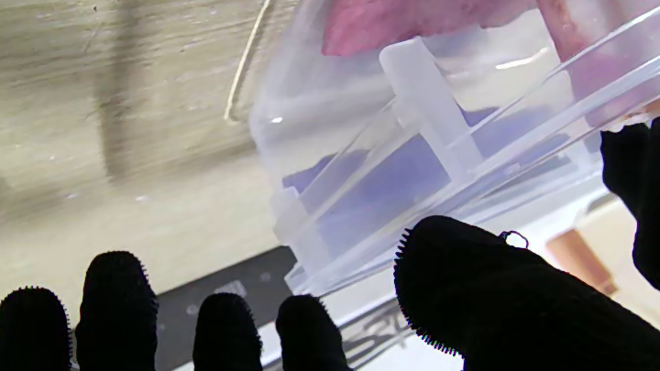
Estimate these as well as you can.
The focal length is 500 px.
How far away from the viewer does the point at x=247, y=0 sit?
approximately 129 mm
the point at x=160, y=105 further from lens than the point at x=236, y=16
yes
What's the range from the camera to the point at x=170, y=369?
approximately 414 mm
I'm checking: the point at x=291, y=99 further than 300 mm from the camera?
no
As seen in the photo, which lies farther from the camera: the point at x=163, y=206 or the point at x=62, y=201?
the point at x=163, y=206
